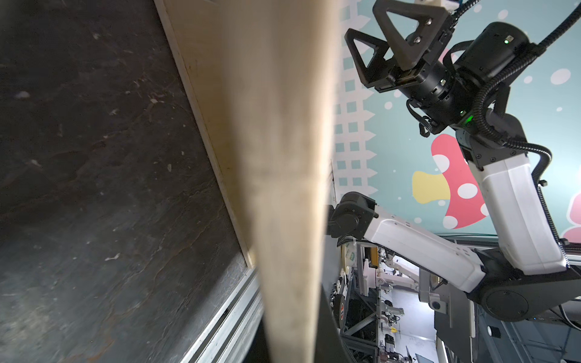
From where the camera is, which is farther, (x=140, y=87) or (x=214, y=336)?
(x=214, y=336)

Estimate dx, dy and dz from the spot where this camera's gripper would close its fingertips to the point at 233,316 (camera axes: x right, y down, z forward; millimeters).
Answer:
(-73, 112, 154)

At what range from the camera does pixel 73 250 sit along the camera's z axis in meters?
0.124

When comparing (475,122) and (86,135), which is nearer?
(86,135)

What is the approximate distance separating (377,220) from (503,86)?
244 millimetres

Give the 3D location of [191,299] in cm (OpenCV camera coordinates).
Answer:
(-10.0, 11.3, 19.8)

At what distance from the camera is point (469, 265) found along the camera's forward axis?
1.104 ft

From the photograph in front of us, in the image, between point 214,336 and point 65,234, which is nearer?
point 65,234

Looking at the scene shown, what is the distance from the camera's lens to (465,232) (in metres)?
0.637

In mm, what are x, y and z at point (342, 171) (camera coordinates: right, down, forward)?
(176, -15, 729)

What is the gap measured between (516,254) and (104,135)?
50.3 cm

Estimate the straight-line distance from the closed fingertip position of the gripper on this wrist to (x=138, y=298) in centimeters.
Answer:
13.9

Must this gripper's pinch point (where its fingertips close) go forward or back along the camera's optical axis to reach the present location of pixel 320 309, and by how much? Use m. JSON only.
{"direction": "back", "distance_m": 0.026}

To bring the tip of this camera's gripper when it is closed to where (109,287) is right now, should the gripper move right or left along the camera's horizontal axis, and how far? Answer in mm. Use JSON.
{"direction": "left", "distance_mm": 127}

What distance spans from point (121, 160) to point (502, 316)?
522 mm

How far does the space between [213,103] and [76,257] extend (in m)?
0.158

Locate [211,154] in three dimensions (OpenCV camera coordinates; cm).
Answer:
(-8.8, -2.2, 21.8)

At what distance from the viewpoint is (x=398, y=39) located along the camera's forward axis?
24.1 cm

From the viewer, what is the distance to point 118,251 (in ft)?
0.476

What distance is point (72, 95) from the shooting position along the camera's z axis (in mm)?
125

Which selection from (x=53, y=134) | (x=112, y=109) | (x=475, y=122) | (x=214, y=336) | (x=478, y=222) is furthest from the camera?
(x=478, y=222)

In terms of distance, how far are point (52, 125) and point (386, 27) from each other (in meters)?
0.311

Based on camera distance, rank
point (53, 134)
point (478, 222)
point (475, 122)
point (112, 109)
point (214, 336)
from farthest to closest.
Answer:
1. point (478, 222)
2. point (475, 122)
3. point (214, 336)
4. point (112, 109)
5. point (53, 134)

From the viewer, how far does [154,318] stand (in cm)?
16.6

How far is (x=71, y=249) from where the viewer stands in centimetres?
12.4

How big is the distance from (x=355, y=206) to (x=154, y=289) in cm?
31.3

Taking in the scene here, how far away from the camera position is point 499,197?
0.941 ft
